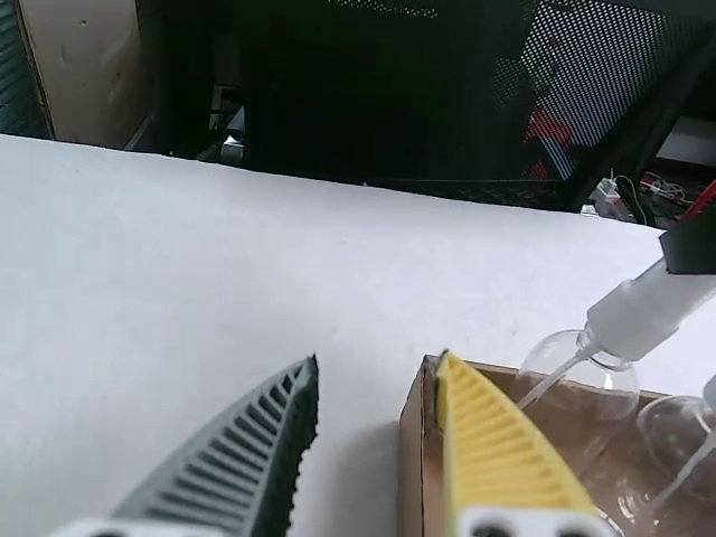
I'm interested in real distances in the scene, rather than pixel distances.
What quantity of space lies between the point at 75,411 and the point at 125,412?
0.020 m

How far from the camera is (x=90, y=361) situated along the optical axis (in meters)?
0.227

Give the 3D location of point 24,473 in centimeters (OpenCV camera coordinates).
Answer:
(-12.5, 8.1, 19.4)

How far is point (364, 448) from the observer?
22.5cm

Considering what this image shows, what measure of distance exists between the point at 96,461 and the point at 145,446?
1.8cm

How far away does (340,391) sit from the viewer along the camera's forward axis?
0.241m

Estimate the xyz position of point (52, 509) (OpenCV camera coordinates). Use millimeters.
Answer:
(-110, 92, 188)

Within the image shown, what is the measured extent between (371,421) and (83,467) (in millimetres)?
120

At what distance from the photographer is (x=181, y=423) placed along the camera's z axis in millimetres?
219

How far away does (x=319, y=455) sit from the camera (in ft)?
0.718

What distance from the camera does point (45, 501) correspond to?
0.190 meters

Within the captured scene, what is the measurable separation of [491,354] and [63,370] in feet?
0.681

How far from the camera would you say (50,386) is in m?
0.217

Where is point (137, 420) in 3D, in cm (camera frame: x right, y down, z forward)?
(-9.0, 6.6, 21.6)

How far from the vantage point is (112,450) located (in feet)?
0.676

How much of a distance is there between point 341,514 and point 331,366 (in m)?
0.067

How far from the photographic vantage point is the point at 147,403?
221 mm
